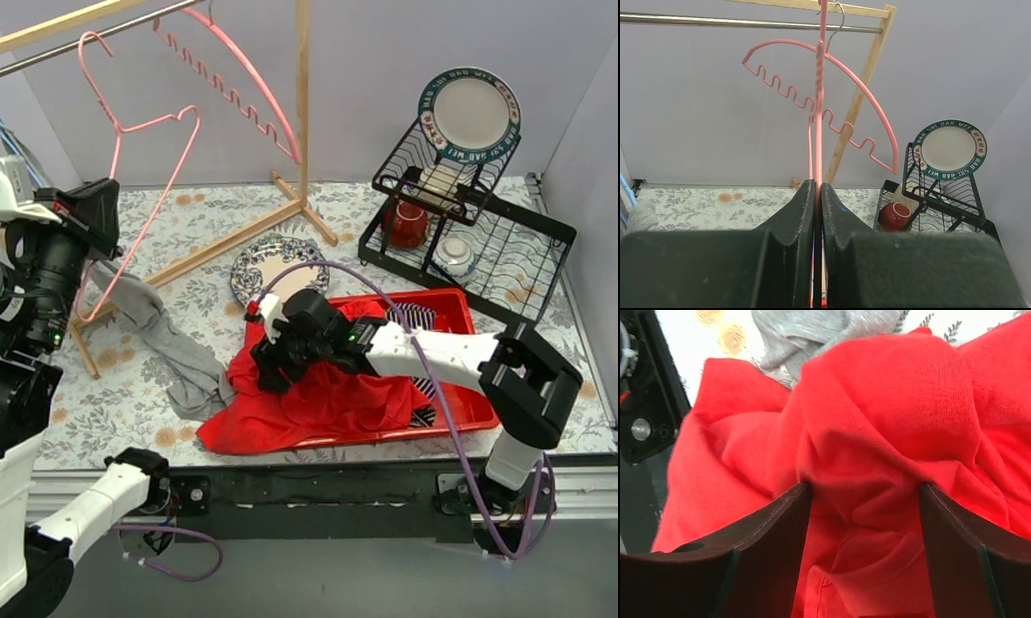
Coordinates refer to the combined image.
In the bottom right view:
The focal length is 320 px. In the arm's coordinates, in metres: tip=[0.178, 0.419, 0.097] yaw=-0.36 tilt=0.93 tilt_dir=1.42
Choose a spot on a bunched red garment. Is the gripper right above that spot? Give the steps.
Bunched red garment: pixel (883, 397)
Where the gripper would land: (864, 489)
Offset right in the picture ≈ 0.012 m
Offset up in the picture ≈ 0.041 m
Picture right, in the arm's axes = (cos(yaw), sin(yaw)) = (cos(-0.36), sin(-0.36)) = (0.936, -0.352)
Picture up, in the arm's axes = (-sin(yaw), cos(yaw)) = (0.352, 0.936)
Move = offset right × picture right + offset up × picture up = 0.012 × (0.936, -0.352) + 0.041 × (0.352, 0.936) = (0.026, 0.034) m
Target = tip + move = (0.178, 0.419) + (0.026, 0.034) = (0.204, 0.453) m
Distance to move = √(0.026² + 0.034²) = 0.043 m
Lined up (within 0.02 m)? 0.043 ≥ 0.02, so no
